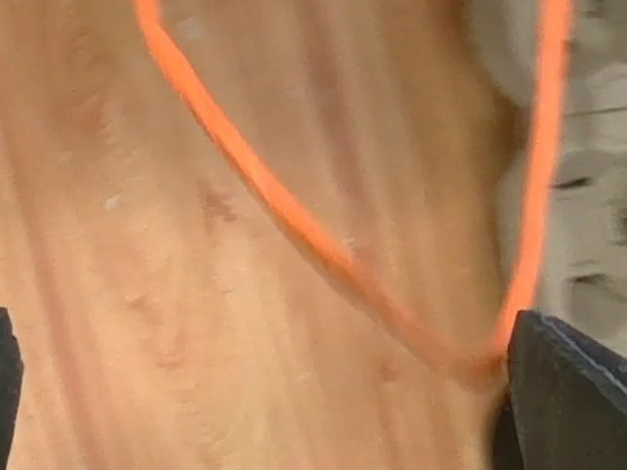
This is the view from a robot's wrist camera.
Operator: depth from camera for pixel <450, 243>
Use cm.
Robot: 47.7 cm.
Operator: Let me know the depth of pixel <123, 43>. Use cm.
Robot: 41.4 cm.
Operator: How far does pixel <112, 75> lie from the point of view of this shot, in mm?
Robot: 413 mm.
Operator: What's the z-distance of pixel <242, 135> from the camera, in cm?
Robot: 43.5 cm.
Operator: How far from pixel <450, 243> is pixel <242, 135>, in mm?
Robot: 114 mm.
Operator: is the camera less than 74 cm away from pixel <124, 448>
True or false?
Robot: True.
